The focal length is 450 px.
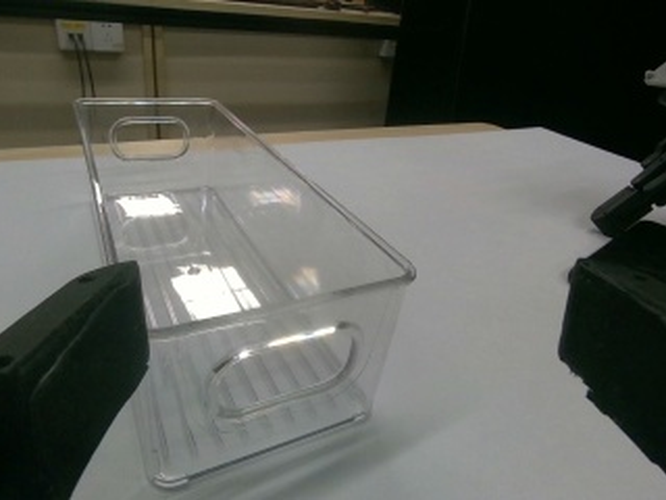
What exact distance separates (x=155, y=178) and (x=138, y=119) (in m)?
0.049

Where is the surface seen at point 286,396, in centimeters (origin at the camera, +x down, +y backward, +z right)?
(5.5, -16.7, -1.8)

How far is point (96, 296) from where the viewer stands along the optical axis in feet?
0.239

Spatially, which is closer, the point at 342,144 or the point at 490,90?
the point at 342,144

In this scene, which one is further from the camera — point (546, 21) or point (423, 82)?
point (423, 82)

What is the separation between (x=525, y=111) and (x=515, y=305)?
1.243 meters

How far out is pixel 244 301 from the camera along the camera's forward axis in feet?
0.866

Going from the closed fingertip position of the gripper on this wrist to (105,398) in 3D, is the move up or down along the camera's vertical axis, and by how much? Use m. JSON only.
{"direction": "down", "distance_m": 0.017}

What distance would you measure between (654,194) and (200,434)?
1.271 ft

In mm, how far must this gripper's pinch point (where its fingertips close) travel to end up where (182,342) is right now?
54

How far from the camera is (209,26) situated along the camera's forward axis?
109.5 centimetres

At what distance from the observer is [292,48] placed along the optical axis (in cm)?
166.2

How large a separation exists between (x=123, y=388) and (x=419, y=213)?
0.341 m

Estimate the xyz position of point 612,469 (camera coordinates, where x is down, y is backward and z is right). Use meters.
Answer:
(0.093, -0.196, 0.118)

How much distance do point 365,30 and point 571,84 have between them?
0.593 metres

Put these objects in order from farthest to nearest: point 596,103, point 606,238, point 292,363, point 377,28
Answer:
point 377,28 > point 596,103 > point 606,238 > point 292,363

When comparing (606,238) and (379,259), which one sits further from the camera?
(606,238)

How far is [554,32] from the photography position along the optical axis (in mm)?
1236

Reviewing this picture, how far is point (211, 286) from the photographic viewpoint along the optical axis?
273mm

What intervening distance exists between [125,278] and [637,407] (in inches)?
3.56

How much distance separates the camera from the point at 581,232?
16.03 inches

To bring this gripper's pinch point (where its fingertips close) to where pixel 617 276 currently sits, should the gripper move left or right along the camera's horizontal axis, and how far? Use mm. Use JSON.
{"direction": "right", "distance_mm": 47}

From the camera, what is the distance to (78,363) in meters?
0.065

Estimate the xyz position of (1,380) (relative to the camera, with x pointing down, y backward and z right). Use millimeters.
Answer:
(16, -53, -41)

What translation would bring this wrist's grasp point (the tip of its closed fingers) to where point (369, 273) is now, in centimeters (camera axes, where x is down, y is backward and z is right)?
(0.2, -7.2, 1.1)

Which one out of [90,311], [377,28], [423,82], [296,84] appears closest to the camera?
[90,311]

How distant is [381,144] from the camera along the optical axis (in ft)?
1.773
